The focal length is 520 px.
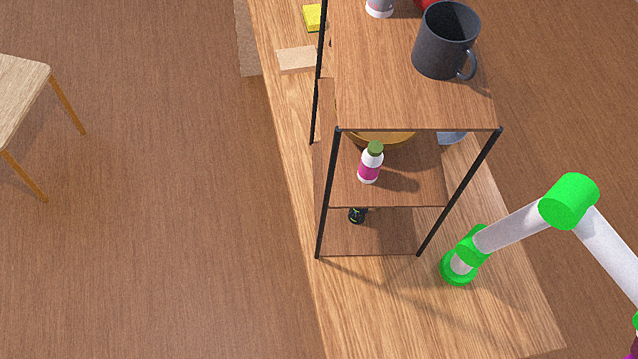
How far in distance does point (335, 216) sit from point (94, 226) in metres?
1.399

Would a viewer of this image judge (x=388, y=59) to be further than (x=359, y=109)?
Yes

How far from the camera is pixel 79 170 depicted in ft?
7.858

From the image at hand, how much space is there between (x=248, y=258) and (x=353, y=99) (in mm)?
1537

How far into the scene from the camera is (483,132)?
2.653m

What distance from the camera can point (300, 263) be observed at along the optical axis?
2244 millimetres

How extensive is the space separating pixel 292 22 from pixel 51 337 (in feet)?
5.021

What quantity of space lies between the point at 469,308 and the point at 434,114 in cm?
61.6

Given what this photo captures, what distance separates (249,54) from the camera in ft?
8.507

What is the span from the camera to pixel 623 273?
83.7 cm

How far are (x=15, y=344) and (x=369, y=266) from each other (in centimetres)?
155.9

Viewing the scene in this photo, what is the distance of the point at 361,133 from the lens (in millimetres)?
1120

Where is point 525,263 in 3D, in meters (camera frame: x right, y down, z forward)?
(0.525, 0.212, 1.307)

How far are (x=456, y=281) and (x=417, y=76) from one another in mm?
587

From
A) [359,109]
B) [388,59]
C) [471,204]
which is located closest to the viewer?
[359,109]

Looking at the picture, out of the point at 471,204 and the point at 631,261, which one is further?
the point at 471,204

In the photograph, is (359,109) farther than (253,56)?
No

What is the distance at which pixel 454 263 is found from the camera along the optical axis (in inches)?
48.15

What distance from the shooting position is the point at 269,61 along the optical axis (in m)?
1.575

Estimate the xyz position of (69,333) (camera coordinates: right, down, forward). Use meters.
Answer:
(-0.989, 0.608, 2.042)

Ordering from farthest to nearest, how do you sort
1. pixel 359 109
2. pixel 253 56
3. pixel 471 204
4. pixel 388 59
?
pixel 253 56
pixel 471 204
pixel 388 59
pixel 359 109

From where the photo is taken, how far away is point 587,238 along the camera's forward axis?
842 millimetres

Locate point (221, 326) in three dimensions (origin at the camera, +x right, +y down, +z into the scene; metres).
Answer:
(-0.395, 0.597, 2.093)
